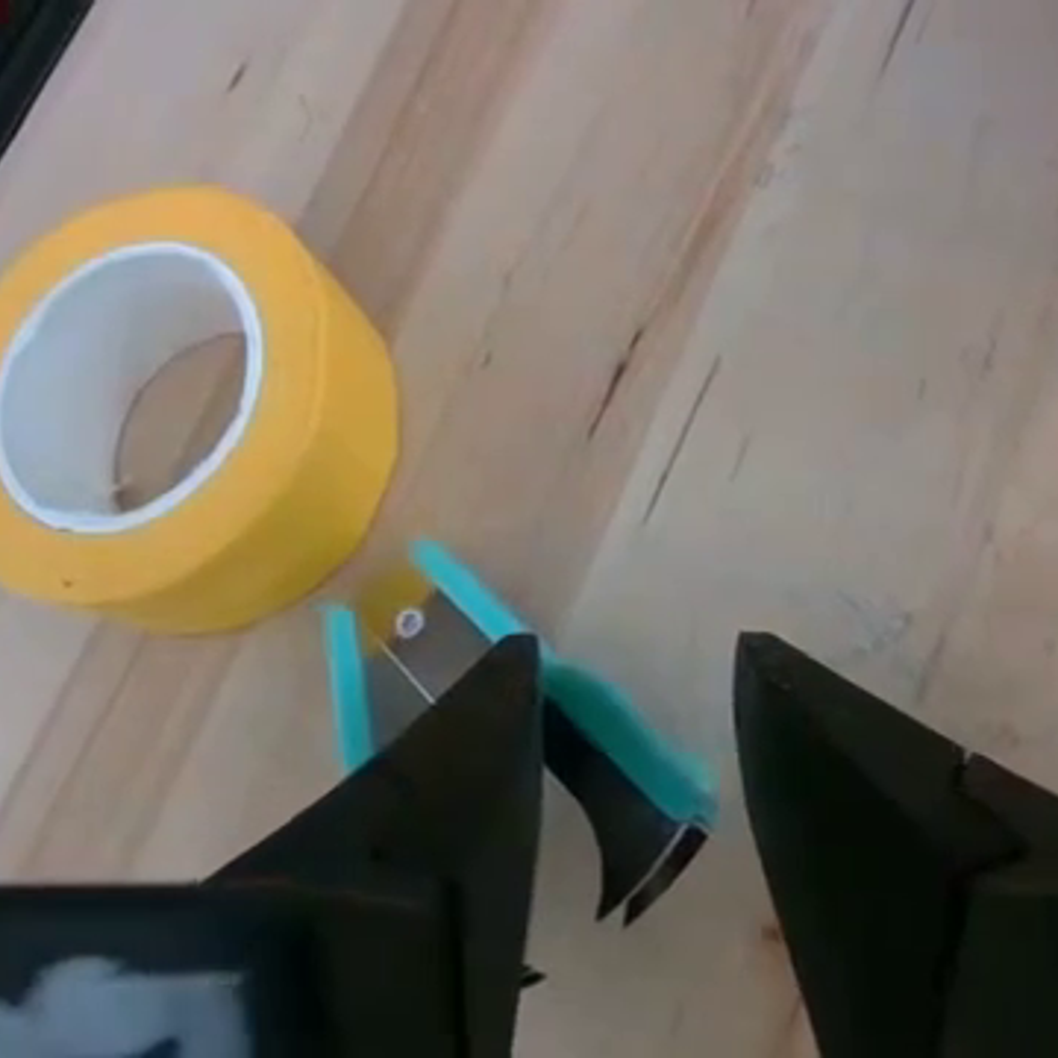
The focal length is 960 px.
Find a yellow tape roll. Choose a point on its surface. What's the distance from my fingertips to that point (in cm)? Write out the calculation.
Where the fingertips would meet: pixel (661, 688), depth ≈ 10.9 cm
Yellow tape roll: pixel (177, 268), depth ≈ 13.9 cm
Ahead = object depth - fingertip depth = 13.9 - 10.9 = 3.0 cm
Right of the fingertips ≈ -6.8 cm
Down from the fingertips ≈ -5.6 cm
Total distance = sqrt(ahead^2 + right^2 + down^2) = sqrt(3.0^2 + (-6.8)^2 + (-5.6)^2) = 9.3 cm
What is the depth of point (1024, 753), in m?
0.112
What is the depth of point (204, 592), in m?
0.129
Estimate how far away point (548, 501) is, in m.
0.135
